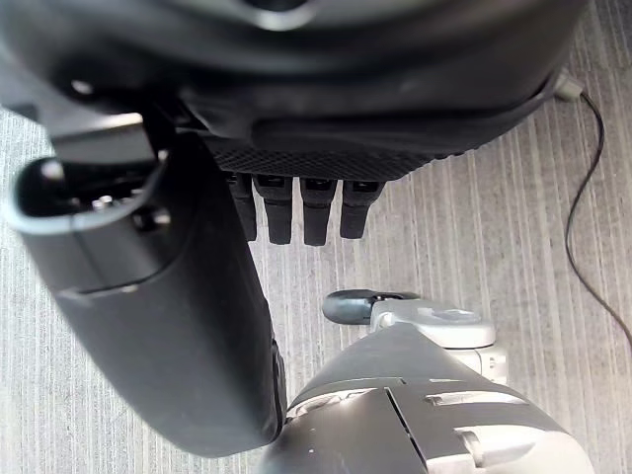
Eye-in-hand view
In this photo, of the surface at (69, 322) and the surface at (400, 222), the more distant one is the surface at (400, 222).
From the viewpoint of this photo, the surface at (598, 271) is 527 millimeters away.
The z-distance from the camera to the surface at (117, 233) is 36 millimeters.
The z-distance from the camera to the surface at (86, 207) is 42 millimeters.
The Euclidean distance from the surface at (621, 43) to the surface at (244, 109) measures 846 millimeters.
The depth of the surface at (244, 109) is 51 millimeters.
The depth of the surface at (621, 43) is 538 millimeters.
